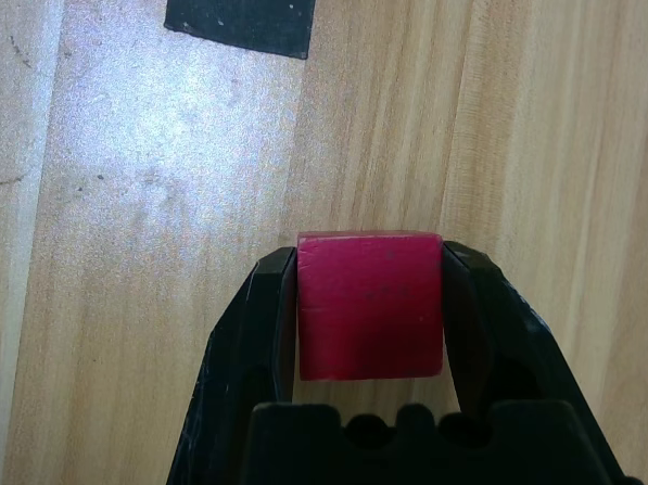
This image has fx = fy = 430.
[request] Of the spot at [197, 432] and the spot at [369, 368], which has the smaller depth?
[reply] The spot at [197, 432].
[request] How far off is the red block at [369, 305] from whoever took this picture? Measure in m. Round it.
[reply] ~0.11 metres.
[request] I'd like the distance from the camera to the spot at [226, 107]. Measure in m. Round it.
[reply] ~0.14 metres.
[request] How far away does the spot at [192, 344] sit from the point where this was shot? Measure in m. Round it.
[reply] ~0.14 metres.
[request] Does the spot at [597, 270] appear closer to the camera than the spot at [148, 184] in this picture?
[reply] No.
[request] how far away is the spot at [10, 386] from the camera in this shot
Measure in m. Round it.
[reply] ~0.13 metres.
